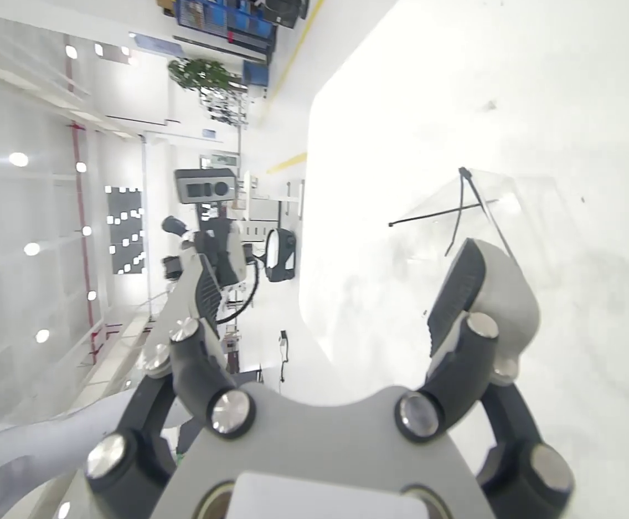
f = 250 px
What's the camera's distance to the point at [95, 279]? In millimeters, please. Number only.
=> 5993
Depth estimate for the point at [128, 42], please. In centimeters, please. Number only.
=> 368.8
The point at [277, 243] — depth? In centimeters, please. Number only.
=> 311.6
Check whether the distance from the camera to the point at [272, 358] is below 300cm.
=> no
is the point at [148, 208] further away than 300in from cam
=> no
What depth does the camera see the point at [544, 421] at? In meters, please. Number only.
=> 0.169
